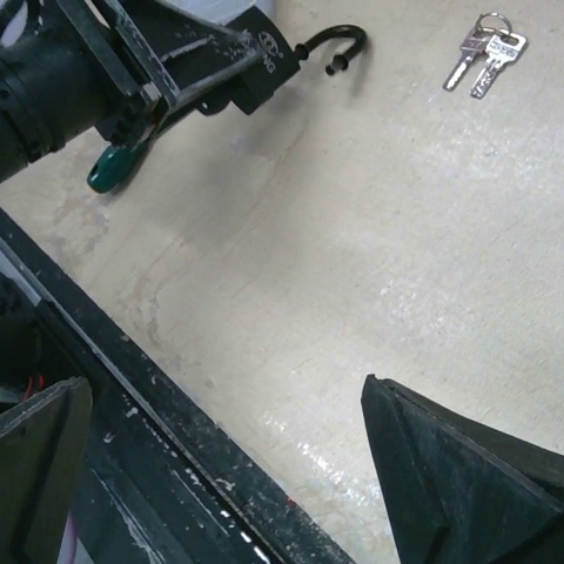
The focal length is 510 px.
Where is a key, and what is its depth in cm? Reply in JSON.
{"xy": [503, 52], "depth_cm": 30.1}
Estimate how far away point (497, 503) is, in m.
0.075
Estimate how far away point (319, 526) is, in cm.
30.2
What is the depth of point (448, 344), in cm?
28.4
